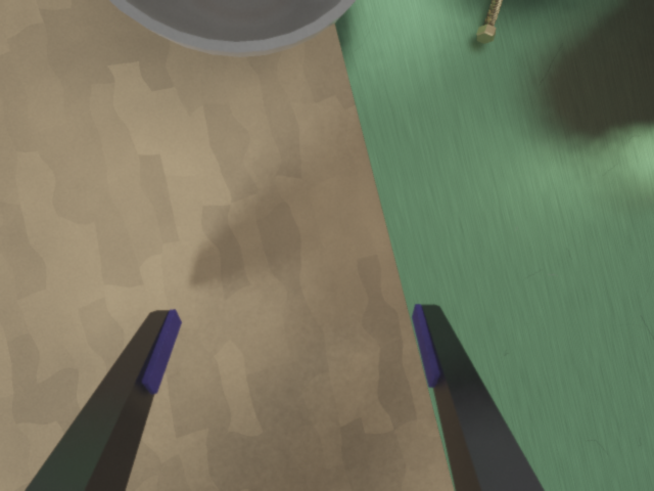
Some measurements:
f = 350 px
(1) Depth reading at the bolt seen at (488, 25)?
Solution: About 5.2 inches.
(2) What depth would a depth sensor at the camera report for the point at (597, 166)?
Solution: Depth: 5.7 inches.
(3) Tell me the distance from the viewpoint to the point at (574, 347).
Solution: Roughly 5.7 inches from the viewpoint.
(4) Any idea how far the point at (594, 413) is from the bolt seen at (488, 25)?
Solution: Around 6.4 inches.
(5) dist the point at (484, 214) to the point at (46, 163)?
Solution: Somewhere around 6.5 inches.
